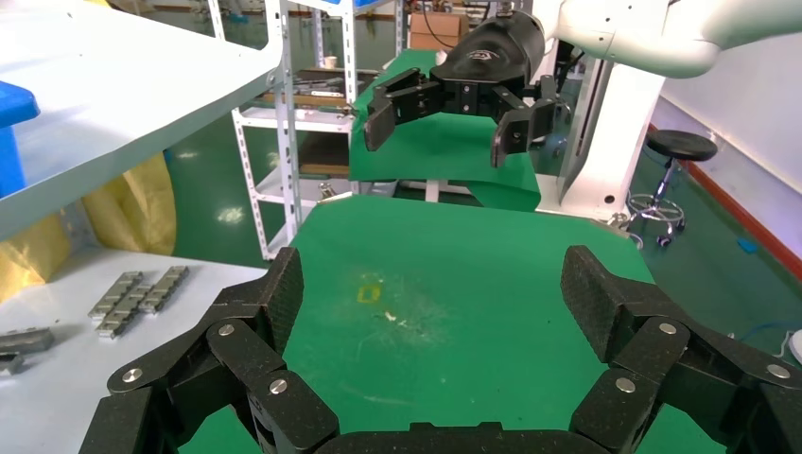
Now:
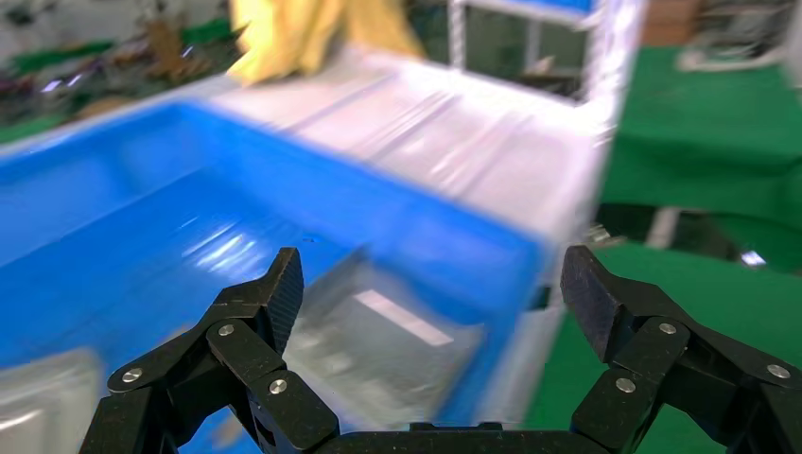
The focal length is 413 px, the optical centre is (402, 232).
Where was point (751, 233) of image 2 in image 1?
[494, 195]
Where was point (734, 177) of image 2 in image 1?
[473, 148]
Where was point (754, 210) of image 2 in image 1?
[491, 175]
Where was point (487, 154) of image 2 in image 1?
[138, 81]
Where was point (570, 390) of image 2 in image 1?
hidden
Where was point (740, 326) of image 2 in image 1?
[431, 246]
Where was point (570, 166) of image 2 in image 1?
[220, 89]
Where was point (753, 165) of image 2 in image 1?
[483, 137]
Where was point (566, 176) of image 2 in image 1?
[209, 95]
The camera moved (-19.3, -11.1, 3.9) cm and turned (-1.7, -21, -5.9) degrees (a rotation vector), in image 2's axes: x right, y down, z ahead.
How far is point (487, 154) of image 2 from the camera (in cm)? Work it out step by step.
In image 1: (138, 81)
Lens distortion: small
Without the rotation = (138, 81) rotated by (1.7, 21, 5.9) degrees = (330, 73)
Shift in x = 330 - 487 = -157 px
Pixels from centre = 330 - 402 = -72 px
Depth = (focal length × move right - pixels from centre × move ahead) / shift = (413 × (-19.3) - (-72) × 3.9) / (-157) = (-7970.9 - (-280.8)) / (-157) = -7690.1 / (-157) = 49.0 cm
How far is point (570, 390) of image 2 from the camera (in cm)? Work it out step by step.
In image 1: hidden, so can't triangulate
Depth ≈ 52.6 cm
